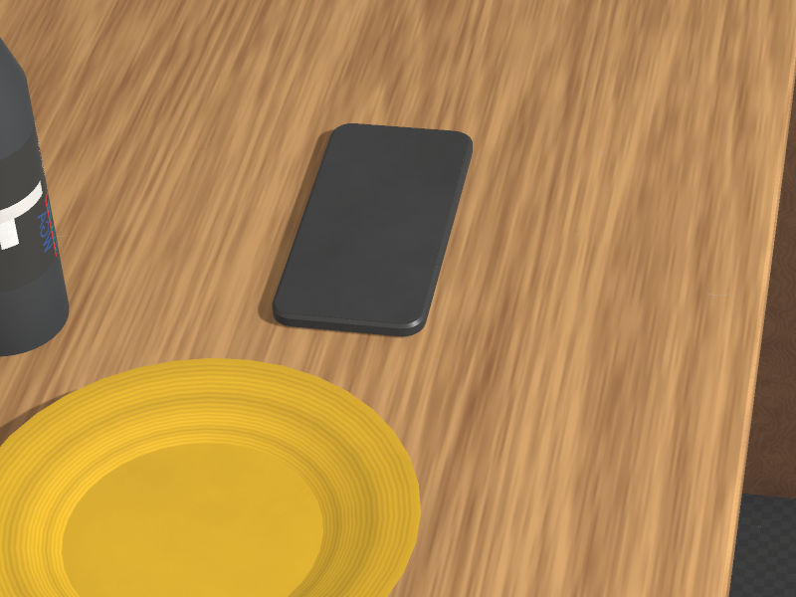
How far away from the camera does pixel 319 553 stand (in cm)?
105.8

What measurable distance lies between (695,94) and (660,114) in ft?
0.087

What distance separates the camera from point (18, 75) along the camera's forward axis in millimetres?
1099

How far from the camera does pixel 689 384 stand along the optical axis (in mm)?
1133

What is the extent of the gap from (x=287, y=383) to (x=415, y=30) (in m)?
0.310

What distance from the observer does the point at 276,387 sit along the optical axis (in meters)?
1.125

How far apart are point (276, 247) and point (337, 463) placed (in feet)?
0.558

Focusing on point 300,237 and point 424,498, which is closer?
point 424,498

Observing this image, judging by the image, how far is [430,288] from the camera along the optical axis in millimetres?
1183

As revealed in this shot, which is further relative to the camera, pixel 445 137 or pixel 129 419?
pixel 445 137

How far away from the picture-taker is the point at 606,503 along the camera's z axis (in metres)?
1.078

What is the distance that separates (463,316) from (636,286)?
8.7 centimetres

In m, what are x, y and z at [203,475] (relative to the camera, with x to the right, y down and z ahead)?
(-0.088, 0.080, 1.099)

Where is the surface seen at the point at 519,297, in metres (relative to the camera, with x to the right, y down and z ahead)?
(0.060, -0.001, 1.186)

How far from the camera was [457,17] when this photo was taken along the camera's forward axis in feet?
4.493

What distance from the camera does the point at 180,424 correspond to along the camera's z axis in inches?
44.07
